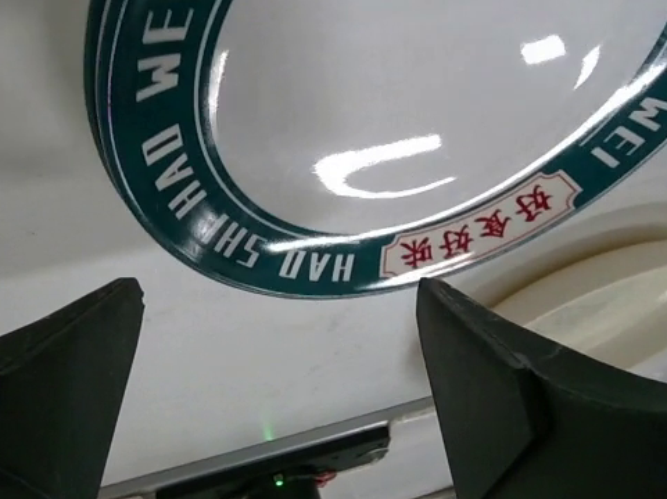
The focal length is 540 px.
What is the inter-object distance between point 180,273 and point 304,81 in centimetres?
9.6

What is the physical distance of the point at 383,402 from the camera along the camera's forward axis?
41.2cm

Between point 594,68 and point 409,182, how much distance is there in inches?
2.63

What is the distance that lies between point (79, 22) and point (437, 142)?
4.40 inches

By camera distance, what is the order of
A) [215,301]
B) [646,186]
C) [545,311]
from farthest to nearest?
[545,311], [646,186], [215,301]

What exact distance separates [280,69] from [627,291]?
1.035ft

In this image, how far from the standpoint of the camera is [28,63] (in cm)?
11.8

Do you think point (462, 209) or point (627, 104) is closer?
point (627, 104)

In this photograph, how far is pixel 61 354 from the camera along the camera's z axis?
0.099 metres

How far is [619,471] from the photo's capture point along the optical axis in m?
0.059

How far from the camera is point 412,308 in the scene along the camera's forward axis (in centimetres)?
29.1

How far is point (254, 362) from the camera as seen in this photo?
0.947 ft

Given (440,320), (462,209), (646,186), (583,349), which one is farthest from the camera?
(583,349)

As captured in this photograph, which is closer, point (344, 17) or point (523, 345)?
point (523, 345)

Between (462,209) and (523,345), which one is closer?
(523,345)

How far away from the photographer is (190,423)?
1.095 ft

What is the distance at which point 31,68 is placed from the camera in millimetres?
119

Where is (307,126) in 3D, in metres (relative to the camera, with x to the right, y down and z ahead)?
(-0.008, -0.036, 0.156)

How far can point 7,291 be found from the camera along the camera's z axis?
0.181 metres

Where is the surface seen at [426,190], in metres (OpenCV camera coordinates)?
(0.033, -0.021, 0.197)

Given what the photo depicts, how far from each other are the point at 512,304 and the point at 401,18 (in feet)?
0.655

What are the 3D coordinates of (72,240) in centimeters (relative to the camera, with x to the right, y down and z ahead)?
(-8.5, -0.3, 17.1)

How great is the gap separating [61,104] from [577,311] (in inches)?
13.23
